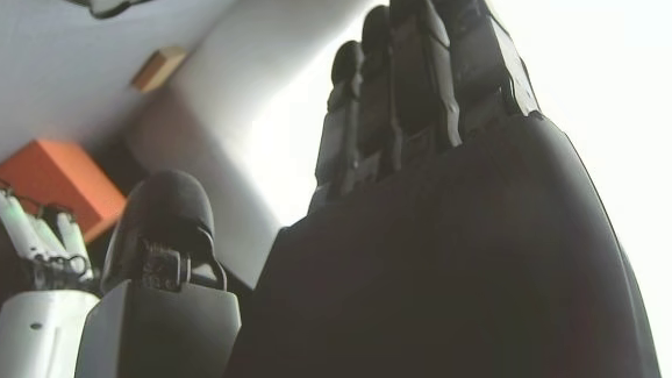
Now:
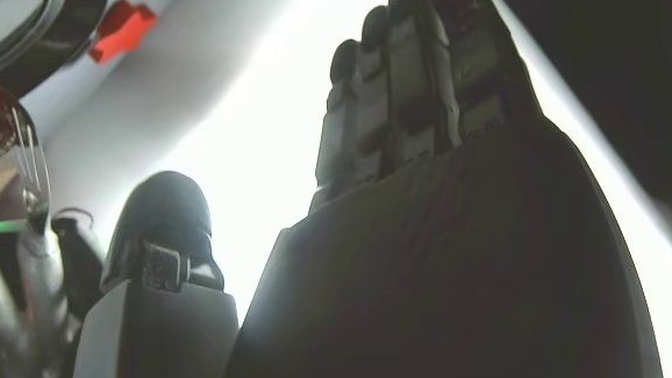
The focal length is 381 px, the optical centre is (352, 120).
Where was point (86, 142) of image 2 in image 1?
[237, 40]
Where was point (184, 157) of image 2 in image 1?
[321, 62]
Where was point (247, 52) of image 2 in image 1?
out of view
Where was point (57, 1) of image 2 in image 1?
out of view
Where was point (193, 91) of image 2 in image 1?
out of view
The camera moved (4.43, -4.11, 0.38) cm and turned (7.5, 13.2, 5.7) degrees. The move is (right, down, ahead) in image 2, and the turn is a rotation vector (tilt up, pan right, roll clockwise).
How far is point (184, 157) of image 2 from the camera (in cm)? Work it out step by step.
Match in image 1: (321, 62)
Lens distortion: small
Without the rotation = (321, 62) rotated by (-7.5, -13.2, -5.7) degrees = (227, 119)
Parallax in x = 227 - 184 = 43 px
Pixels from centre = 227 - 352 = -125 px
Depth = (focal length * move right - pixels from centre * move ahead) / parallax = (381 * 4.43 - (-125) * 0.38) / 43 = (1687.83 - (-47.5)) / 43 = 1735.33 / 43 = 40.4 cm
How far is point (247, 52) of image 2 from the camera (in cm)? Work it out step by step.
Match in image 1: out of view, so can't triangulate
Depth ≈ 37.9 cm
